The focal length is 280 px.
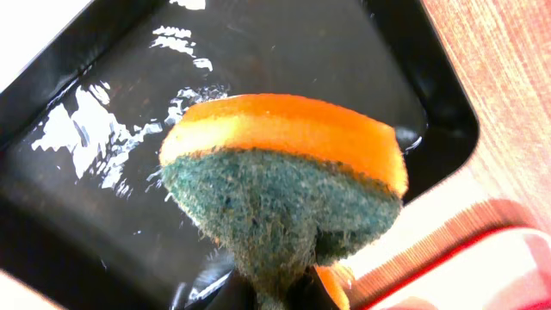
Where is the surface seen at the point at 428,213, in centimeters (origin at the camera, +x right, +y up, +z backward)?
(12.5, -4.7, -22.7)

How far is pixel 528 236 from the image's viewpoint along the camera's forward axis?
0.235 metres

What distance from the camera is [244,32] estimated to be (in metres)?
0.164

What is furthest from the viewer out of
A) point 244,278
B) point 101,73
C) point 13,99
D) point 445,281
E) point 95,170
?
point 445,281

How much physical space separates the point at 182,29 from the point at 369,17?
0.363 ft

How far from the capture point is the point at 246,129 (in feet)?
0.215

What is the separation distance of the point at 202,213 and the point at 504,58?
0.225 metres

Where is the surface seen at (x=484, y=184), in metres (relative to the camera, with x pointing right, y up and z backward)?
(0.168, -0.023, -0.223)

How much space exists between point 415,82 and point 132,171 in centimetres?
19.5

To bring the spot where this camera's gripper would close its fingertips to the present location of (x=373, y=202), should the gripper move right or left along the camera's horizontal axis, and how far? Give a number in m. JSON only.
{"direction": "right", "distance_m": 0.025}

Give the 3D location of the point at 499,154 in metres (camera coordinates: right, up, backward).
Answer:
(0.174, 0.001, -0.214)

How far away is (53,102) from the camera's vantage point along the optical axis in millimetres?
167

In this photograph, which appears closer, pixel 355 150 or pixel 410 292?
pixel 355 150

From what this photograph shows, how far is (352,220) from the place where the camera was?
0.073 meters

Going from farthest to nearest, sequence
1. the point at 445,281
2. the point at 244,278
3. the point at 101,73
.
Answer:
the point at 445,281, the point at 101,73, the point at 244,278

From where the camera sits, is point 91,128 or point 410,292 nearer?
point 91,128

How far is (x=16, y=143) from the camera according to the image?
0.569 ft

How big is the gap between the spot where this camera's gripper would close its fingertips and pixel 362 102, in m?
0.127

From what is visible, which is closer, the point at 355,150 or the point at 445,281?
the point at 355,150

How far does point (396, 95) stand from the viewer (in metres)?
0.184

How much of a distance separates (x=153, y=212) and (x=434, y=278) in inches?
9.68

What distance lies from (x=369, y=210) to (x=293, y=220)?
0.020 m

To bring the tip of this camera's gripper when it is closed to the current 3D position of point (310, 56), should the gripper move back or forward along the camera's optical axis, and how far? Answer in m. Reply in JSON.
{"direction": "forward", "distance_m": 0.077}

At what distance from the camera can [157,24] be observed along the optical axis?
0.158 meters

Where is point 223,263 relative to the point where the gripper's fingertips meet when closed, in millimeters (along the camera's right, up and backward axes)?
(-41, -52, -125)

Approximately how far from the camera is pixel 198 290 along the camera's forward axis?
228 millimetres

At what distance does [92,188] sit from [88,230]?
1.39 inches
